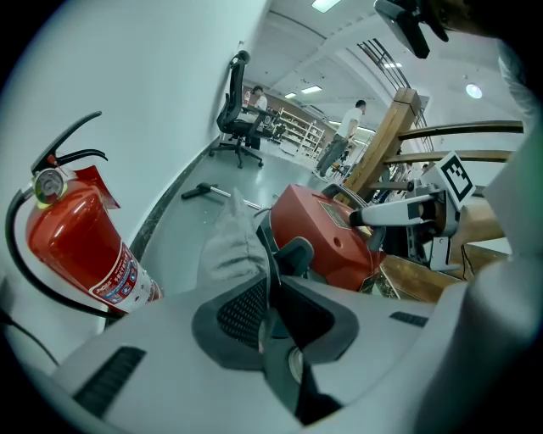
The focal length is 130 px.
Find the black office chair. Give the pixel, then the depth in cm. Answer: (232, 121), 101.5 cm
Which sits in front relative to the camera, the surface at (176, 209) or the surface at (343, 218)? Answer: the surface at (343, 218)
